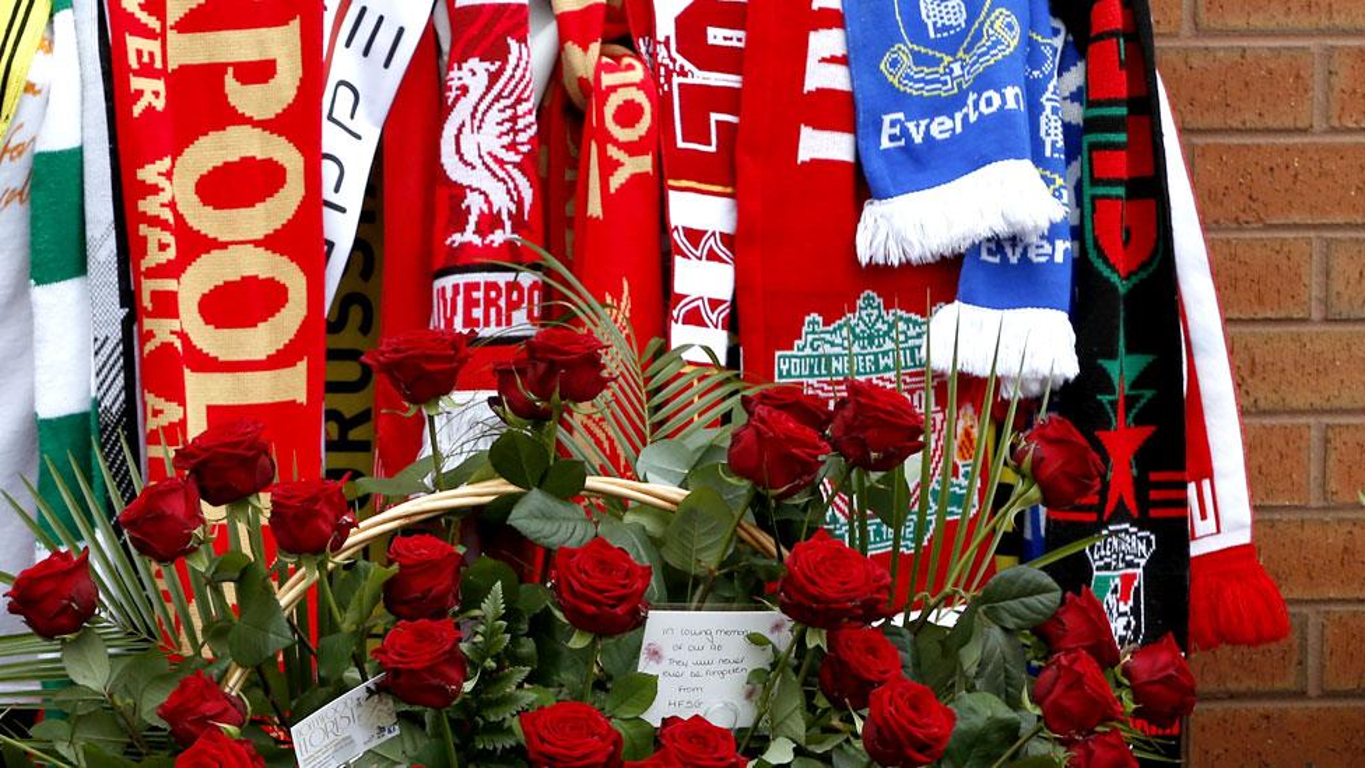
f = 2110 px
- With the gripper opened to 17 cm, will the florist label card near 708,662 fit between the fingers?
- yes
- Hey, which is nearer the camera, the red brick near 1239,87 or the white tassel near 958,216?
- the white tassel
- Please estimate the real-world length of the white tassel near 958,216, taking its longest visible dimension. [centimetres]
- about 15.5 cm
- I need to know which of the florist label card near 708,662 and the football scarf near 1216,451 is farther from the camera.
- the football scarf
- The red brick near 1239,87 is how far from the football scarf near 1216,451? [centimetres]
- about 38.6 cm
